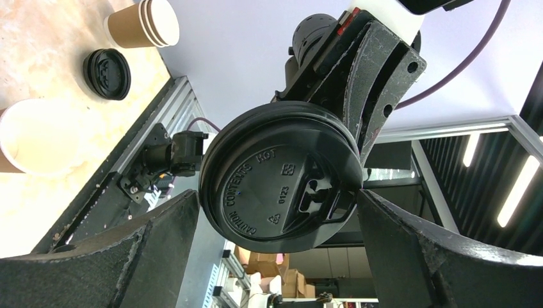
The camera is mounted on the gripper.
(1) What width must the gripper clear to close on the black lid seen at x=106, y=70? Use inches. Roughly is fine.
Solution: 3in.
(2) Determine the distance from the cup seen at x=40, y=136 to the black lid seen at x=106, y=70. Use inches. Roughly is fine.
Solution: 7in.
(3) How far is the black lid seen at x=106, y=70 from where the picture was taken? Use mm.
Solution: 502mm.
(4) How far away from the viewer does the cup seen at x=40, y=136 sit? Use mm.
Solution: 369mm.
